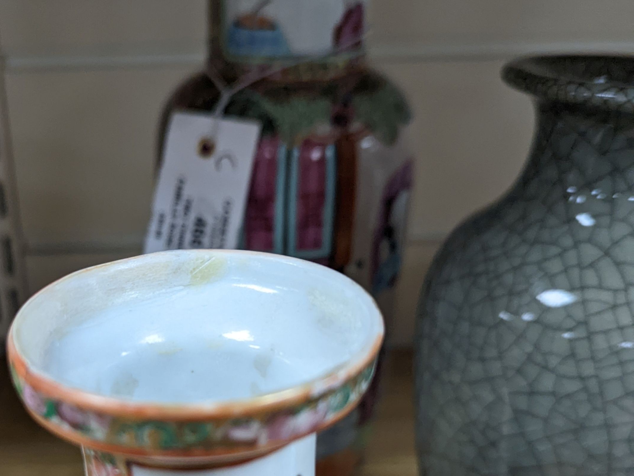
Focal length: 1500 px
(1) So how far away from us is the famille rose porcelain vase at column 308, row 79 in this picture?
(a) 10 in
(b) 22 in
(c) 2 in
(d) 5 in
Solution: (b)
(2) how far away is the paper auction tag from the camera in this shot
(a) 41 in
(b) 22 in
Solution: (b)
